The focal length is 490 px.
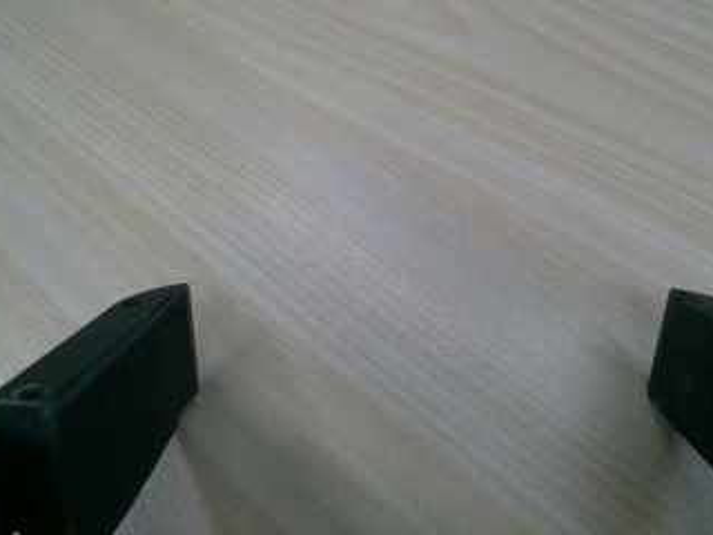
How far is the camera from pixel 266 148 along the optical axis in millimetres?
127

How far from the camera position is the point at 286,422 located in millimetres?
95

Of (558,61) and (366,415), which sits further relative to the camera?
(558,61)

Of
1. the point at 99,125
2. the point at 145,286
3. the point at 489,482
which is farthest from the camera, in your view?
the point at 99,125

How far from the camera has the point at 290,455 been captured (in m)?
0.09

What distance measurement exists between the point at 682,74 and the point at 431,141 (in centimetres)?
7.8

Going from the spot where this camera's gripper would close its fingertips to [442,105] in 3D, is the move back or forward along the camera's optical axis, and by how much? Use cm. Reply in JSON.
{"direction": "forward", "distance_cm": 2.0}

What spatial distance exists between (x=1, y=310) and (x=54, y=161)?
42 mm

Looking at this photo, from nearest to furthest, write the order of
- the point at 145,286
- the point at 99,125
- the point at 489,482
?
the point at 489,482
the point at 145,286
the point at 99,125

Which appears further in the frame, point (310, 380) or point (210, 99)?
point (210, 99)

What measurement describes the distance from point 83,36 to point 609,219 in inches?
6.29

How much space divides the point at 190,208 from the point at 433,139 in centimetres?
6.4

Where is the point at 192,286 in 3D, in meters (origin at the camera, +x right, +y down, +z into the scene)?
(-0.036, 0.004, 0.110)

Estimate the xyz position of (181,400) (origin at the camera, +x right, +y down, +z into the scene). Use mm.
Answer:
(-30, 23, 85)

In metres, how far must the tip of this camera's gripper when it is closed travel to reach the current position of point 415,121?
0.05

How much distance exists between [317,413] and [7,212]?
0.09 metres

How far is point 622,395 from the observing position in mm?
95

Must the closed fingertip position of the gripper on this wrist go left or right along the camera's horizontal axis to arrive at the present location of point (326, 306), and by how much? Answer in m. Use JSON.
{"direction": "left", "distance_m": 0.019}

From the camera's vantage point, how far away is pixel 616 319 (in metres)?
0.10

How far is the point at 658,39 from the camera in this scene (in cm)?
14.2

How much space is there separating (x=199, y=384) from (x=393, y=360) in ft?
0.13

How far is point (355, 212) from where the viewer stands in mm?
117

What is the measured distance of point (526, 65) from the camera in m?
0.14

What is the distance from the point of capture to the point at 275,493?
0.09 m

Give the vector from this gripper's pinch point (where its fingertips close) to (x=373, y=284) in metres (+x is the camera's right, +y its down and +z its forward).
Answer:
(-0.009, -0.003, -0.004)

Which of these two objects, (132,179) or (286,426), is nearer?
(286,426)

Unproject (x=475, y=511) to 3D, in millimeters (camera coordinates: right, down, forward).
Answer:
(22, 44, 86)
